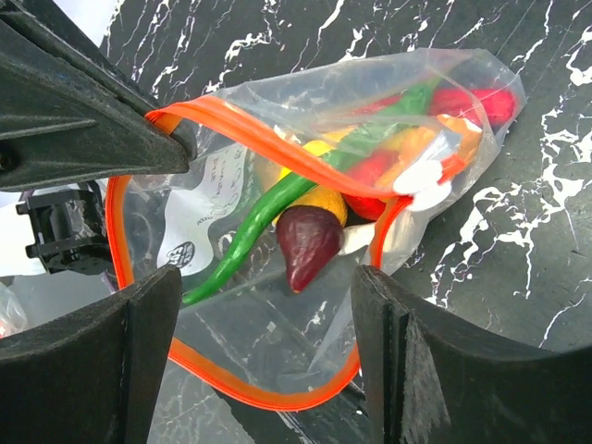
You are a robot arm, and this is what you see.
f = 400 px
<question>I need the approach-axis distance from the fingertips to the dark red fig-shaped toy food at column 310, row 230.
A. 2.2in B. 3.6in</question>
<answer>B</answer>
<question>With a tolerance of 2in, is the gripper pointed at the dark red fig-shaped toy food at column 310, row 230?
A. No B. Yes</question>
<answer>A</answer>
